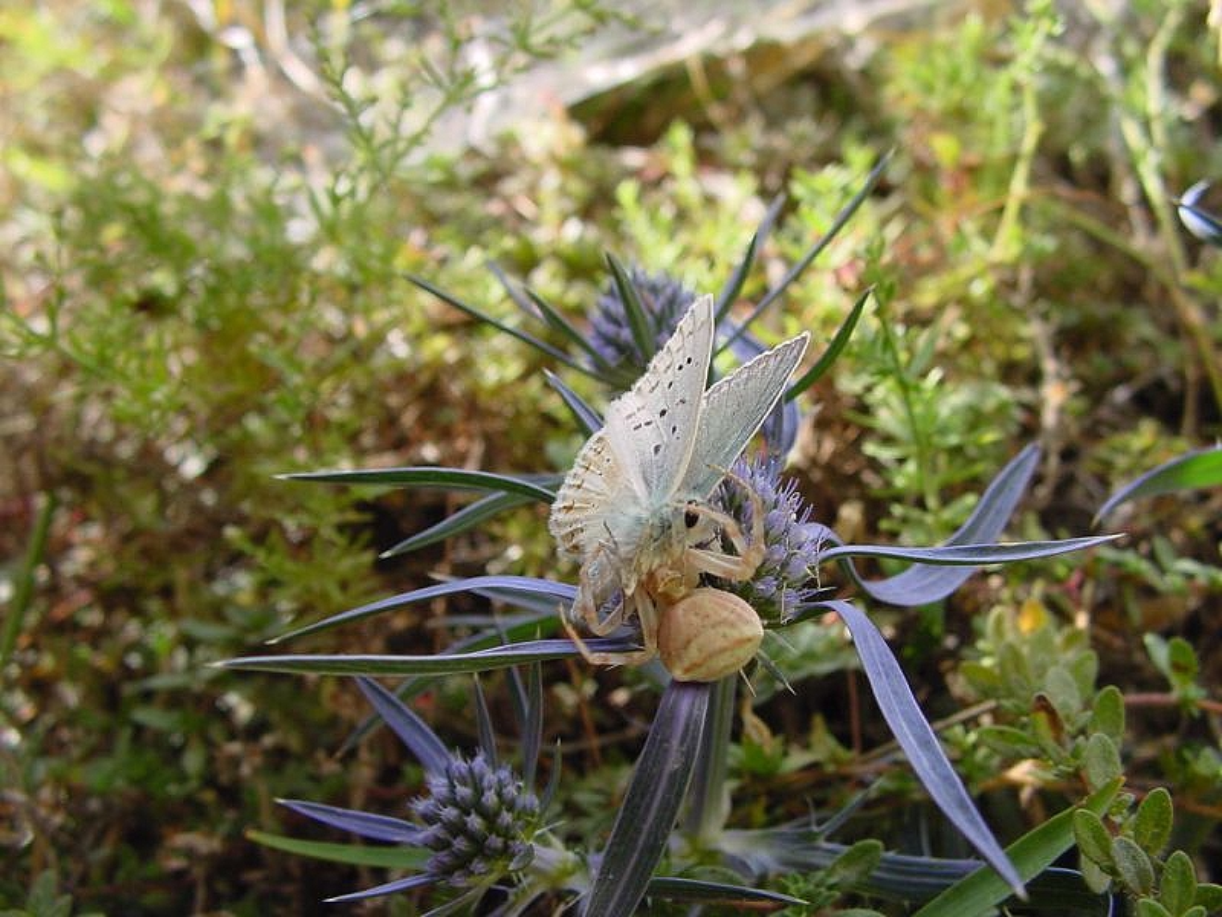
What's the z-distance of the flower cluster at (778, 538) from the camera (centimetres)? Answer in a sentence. The z-distance from the camera to the flower cluster at (778, 538) is 9.5 centimetres.
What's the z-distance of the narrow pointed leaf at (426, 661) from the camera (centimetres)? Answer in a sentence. The z-distance from the camera to the narrow pointed leaf at (426, 661) is 8.5 centimetres.
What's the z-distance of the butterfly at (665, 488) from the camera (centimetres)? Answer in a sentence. The z-distance from the camera to the butterfly at (665, 488) is 8.8 centimetres.
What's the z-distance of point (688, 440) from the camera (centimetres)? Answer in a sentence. The z-distance from the camera to point (688, 440) is 8.5 centimetres.
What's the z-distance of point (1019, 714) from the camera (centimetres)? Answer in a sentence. The z-distance from the camera to point (1019, 714) is 10.8 centimetres.
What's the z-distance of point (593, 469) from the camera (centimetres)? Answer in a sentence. The z-distance from the camera to point (593, 469) is 8.9 centimetres.
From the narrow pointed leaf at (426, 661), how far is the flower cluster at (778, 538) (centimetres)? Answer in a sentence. As the crow flies, the narrow pointed leaf at (426, 661) to the flower cluster at (778, 538) is 2.3 centimetres.
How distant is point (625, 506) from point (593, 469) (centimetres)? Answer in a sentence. Between point (593, 469) and point (625, 506), the distance is 0.3 centimetres.
